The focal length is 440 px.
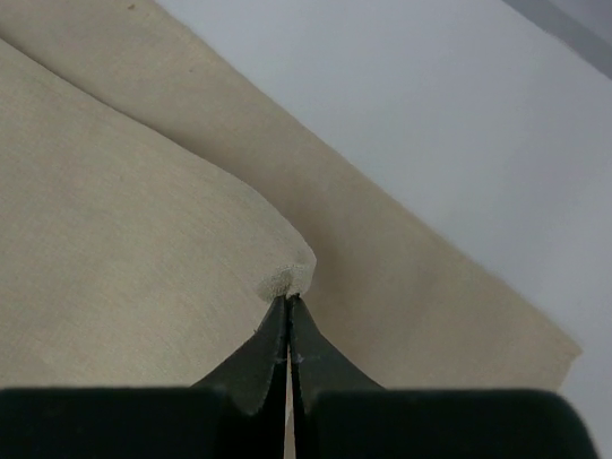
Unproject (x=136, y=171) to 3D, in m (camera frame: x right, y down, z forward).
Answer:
(-0.107, -0.037, 0.276)

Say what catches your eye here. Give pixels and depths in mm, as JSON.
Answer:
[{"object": "cloth", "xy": [103, 226], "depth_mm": 269}]

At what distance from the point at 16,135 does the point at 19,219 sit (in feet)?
0.176

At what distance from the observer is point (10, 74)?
27.3 centimetres

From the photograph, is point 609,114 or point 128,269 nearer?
point 128,269

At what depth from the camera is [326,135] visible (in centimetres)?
29.4

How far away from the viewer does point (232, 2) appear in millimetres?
299

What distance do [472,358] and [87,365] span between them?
0.241 meters

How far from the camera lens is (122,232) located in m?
0.271

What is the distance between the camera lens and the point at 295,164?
29.0cm

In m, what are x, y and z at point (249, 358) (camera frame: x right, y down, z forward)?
(-0.012, 0.027, 0.090)

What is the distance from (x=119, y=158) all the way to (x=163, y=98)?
1.93 inches

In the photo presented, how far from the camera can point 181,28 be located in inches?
11.52

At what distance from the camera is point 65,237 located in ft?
0.874

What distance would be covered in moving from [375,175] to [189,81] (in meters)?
0.137

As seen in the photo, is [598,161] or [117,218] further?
[598,161]

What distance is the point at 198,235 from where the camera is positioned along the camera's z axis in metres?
0.277
